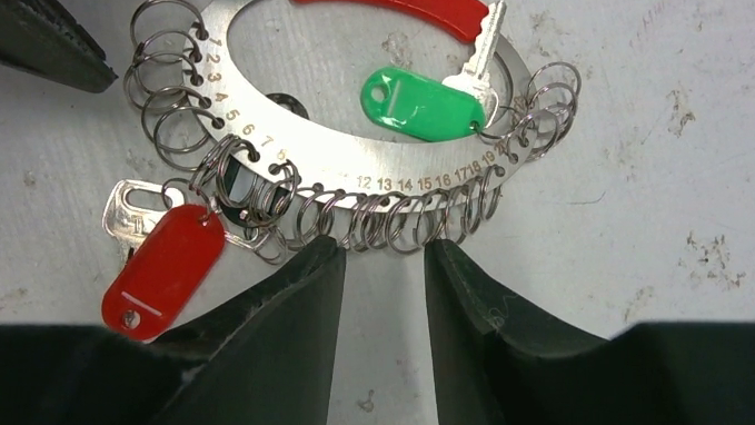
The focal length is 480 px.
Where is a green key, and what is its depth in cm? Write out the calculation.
Location: (410, 104)
Edge pixels: (362, 87), (482, 127)
Apparent size = sqrt((482 - 362)^2 + (127 - 87)^2) = 126 px
Physical size: about 5.0 cm
Distance = focal length * physical size / apparent size = 480 * 5.0 / 126 = 19.0 cm
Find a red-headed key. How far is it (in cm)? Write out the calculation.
Location: (151, 289)
Edge pixels: (135, 251), (193, 293)
Apparent size = sqrt((193 - 135)^2 + (293 - 251)^2) = 72 px
Physical size: about 2.3 cm
Distance = focal length * physical size / apparent size = 480 * 2.3 / 72 = 15.3 cm
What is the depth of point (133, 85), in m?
0.161
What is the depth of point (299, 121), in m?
0.173
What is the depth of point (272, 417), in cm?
7.2
